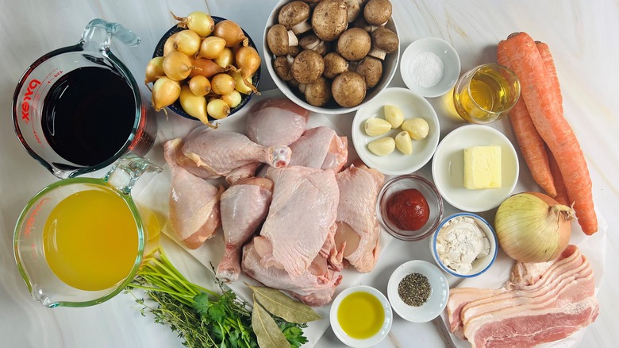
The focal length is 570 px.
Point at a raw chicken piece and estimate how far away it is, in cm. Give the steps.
Location: (227, 154)
Endpoints: (181, 152), (290, 156)
Apparent size = sqrt((290 - 181)^2 + (156 - 152)^2) = 109 px
Actual size: about 11.9 cm
Depth = focal length * actual size / apparent size = 570 * 11.9 / 109 = 62.2 cm
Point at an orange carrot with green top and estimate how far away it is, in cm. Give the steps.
Location: (551, 123)
Endpoints: (513, 34), (596, 230)
Apparent size = sqrt((596 - 513)^2 + (230 - 34)^2) = 213 px
Actual size: about 24.4 cm
Depth = focal length * actual size / apparent size = 570 * 24.4 / 213 = 65.3 cm
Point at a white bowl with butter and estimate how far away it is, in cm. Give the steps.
Location: (475, 168)
Endpoints: (461, 210), (489, 126)
Apparent size = sqrt((489 - 461)^2 + (210 - 126)^2) = 89 px
Actual size: about 10.2 cm
Depth = focal length * actual size / apparent size = 570 * 10.2 / 89 = 65.3 cm
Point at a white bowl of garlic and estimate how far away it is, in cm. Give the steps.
Location: (396, 132)
Endpoints: (356, 151), (436, 112)
Apparent size = sqrt((436 - 356)^2 + (151 - 112)^2) = 89 px
Actual size: about 10.2 cm
Depth = focal length * actual size / apparent size = 570 * 10.2 / 89 = 65.3 cm
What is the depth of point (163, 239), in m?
0.644
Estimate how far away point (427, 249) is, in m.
0.670
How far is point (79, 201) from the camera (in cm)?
57.0
